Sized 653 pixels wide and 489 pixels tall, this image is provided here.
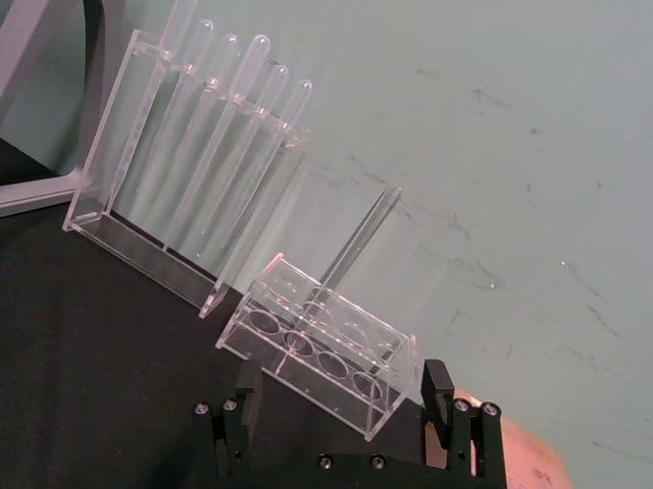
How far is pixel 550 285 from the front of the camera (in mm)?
363

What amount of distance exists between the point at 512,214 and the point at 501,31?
0.150 m

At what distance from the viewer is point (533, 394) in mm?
395

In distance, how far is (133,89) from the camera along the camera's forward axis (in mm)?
339

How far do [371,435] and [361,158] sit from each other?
0.242m

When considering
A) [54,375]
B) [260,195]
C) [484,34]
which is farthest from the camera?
[260,195]

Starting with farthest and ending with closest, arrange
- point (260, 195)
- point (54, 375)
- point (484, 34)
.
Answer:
point (260, 195) > point (484, 34) > point (54, 375)

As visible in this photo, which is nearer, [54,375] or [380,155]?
[54,375]

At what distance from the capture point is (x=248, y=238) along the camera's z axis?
1.346 ft

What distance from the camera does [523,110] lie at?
1.076ft

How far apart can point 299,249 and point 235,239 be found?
6.8 centimetres

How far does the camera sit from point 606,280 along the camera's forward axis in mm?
351

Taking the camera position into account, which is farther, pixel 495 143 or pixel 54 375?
pixel 495 143

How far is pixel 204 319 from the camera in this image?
1.167 ft

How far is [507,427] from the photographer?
0.368 m

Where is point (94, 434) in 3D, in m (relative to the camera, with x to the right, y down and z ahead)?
(-0.131, 0.108, 0.227)

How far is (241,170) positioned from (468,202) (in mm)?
214

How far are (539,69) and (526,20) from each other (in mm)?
38

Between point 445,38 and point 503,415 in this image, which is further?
point 503,415

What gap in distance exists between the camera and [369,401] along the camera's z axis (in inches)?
14.62

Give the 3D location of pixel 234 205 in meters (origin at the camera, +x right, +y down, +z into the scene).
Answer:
(-0.089, -0.039, 0.400)

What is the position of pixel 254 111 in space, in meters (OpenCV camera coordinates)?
(-0.055, -0.106, 0.319)

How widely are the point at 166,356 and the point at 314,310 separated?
150 mm
